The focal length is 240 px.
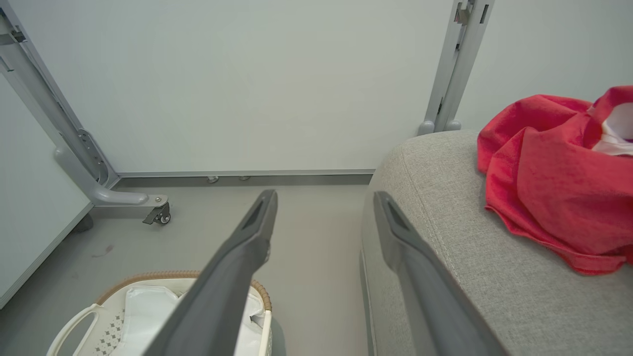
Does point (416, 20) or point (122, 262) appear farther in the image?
point (122, 262)

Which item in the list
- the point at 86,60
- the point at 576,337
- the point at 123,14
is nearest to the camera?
the point at 576,337

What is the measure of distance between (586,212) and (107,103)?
2.932 feet

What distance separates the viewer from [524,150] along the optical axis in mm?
209

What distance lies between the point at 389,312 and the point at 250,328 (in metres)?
0.257

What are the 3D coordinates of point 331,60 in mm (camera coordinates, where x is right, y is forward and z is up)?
(35, 548, 266)

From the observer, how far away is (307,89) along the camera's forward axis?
590mm

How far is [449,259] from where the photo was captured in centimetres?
22.5

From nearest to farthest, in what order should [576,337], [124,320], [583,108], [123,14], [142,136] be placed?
[576,337] < [583,108] < [124,320] < [123,14] < [142,136]

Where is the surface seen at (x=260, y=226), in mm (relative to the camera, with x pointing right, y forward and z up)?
(-20, 88, -18)

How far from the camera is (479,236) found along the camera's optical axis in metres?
0.225

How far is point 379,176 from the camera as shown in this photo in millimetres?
397

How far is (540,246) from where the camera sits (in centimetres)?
20.1

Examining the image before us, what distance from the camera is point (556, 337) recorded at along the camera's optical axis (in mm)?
154

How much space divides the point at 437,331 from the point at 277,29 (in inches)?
22.99

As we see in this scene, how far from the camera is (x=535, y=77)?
556mm

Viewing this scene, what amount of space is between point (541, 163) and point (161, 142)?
805mm

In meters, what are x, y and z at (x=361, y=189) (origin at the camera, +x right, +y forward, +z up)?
(0.144, 0.776, -0.040)

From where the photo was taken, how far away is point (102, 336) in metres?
0.373

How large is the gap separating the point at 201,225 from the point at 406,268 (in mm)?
718

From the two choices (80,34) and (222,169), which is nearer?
(80,34)

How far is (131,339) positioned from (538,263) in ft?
1.927

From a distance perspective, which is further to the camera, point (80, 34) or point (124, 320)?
point (80, 34)
